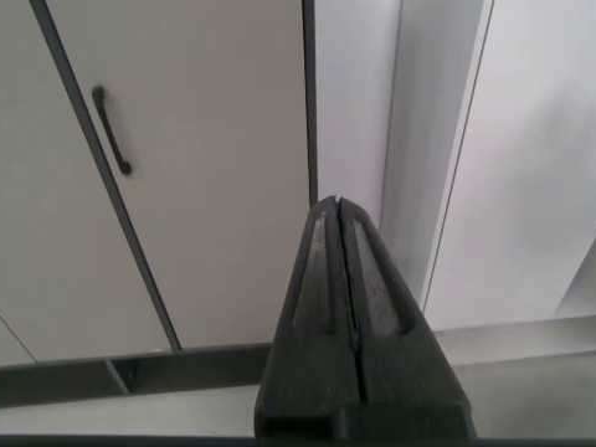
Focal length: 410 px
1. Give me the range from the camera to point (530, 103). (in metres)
About 0.52 m.
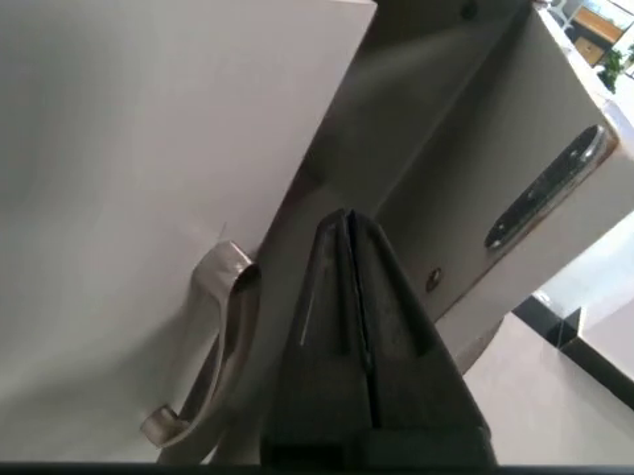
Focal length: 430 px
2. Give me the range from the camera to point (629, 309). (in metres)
About 1.27 m.
